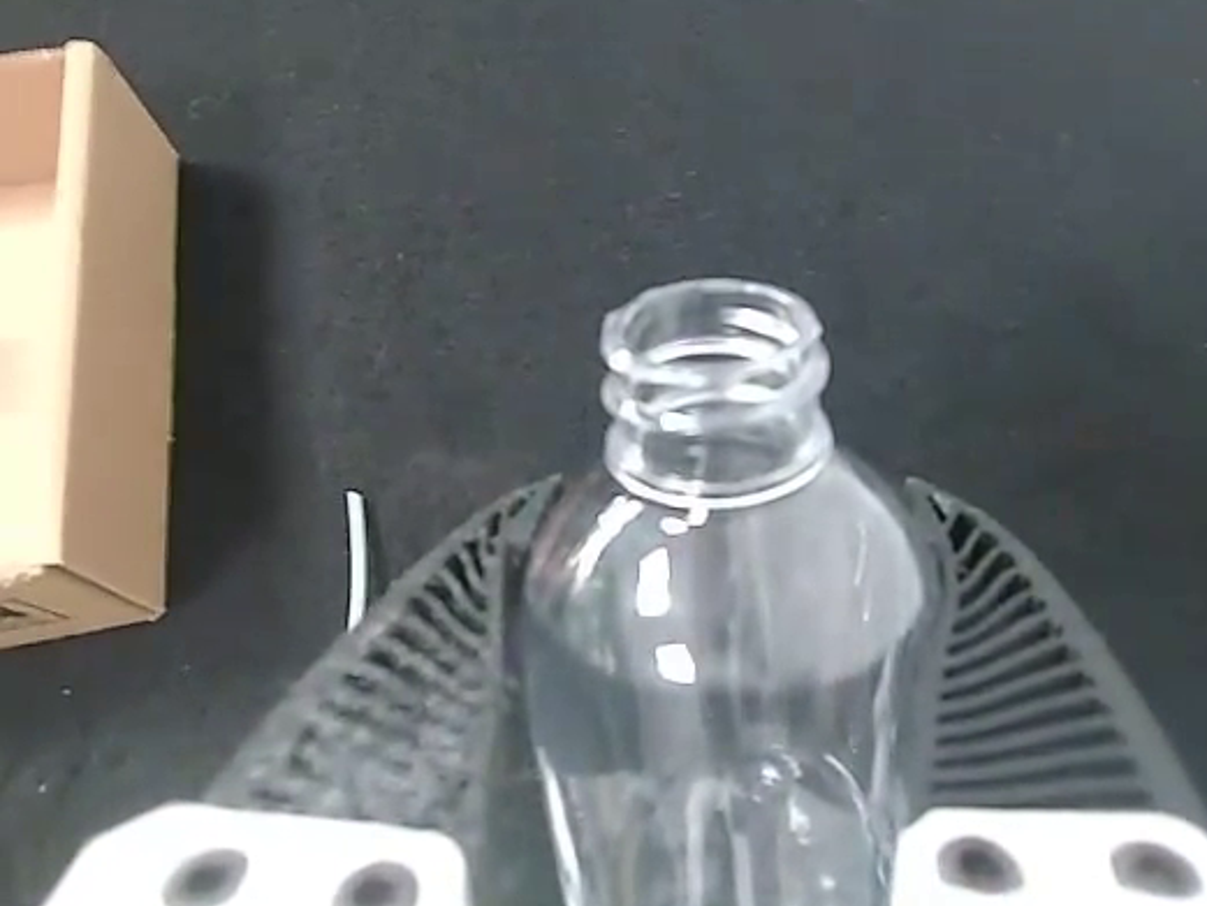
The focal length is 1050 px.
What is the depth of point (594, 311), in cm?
31.7
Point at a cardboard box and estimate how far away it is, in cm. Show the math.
Pixel: (84, 156)
Edges: (89, 45), (89, 629)
Size in pixels = 629 − 45 = 584 px
True size ≈ 16.1 cm
Depth = focal length × true size ÷ size in pixels = 1050 × 16.1 ÷ 584 = 28.9 cm
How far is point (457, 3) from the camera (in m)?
0.372
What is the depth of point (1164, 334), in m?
0.310
